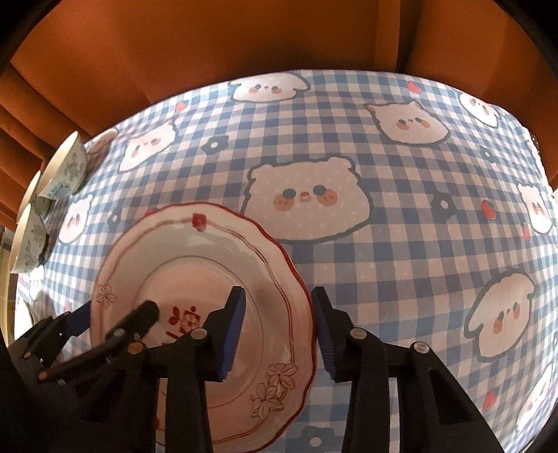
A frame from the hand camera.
Estimate how far the point at (367, 153) lies from the point at (258, 85) in the physical scene.
=> 17.7 cm
Check whether the distance from the camera to the point at (196, 282) exceeds 30 cm. (Y/N)
=> N
Range to the point at (118, 277)?
=> 13.2 cm
What's the camera-distance offset of the point at (258, 85) beyond the point at (317, 197)?
=> 7.0 cm
Along the viewing direction, how far away is the point at (362, 272)?
=> 13.7 cm
